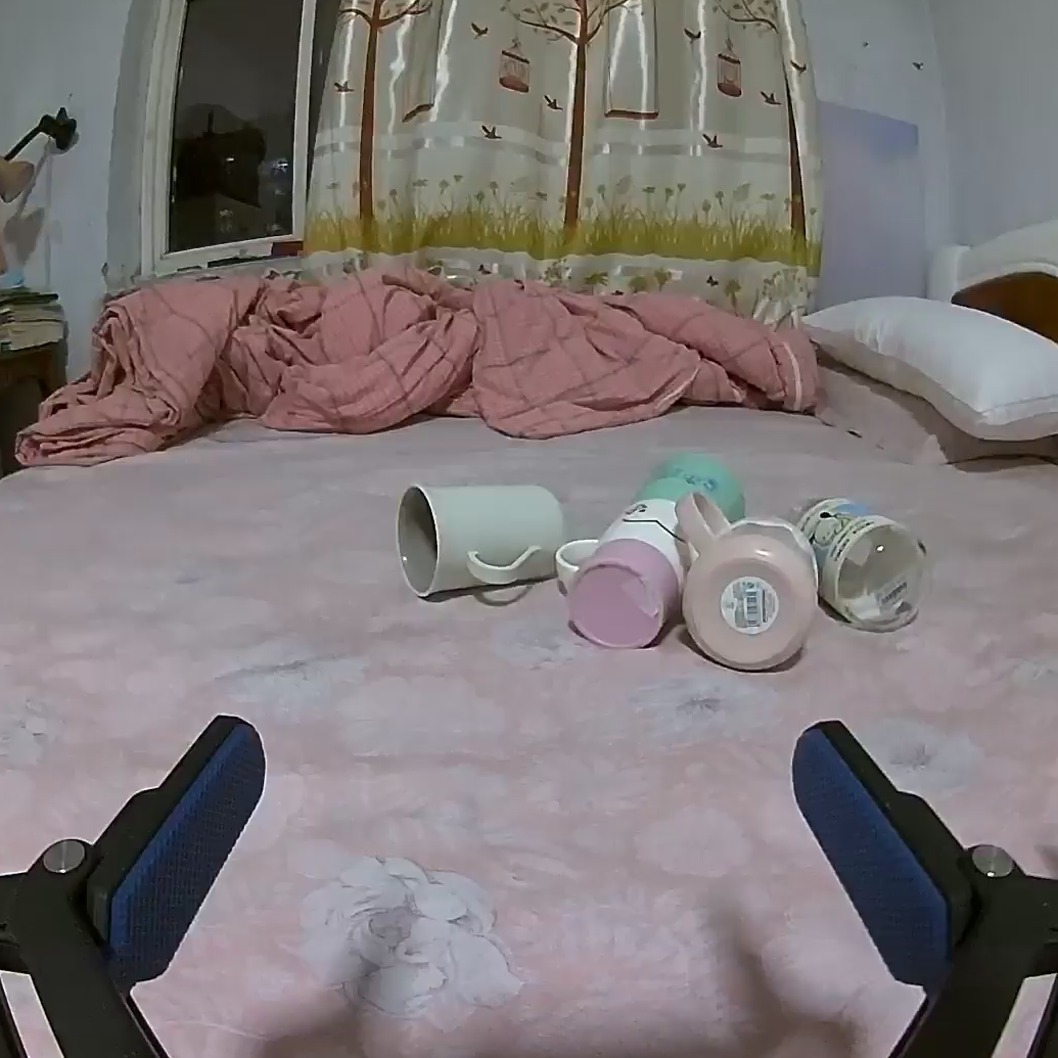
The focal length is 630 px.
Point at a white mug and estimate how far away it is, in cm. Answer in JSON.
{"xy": [481, 539], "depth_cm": 44.6}
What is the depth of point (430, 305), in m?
1.157
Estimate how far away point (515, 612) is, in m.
0.436
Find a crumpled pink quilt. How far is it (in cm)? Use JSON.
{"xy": [405, 360], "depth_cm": 104.6}
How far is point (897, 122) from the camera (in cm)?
118.5
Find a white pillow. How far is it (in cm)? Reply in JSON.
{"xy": [957, 360], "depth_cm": 81.7}
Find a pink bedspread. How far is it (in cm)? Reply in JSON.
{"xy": [119, 677], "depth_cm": 32.8}
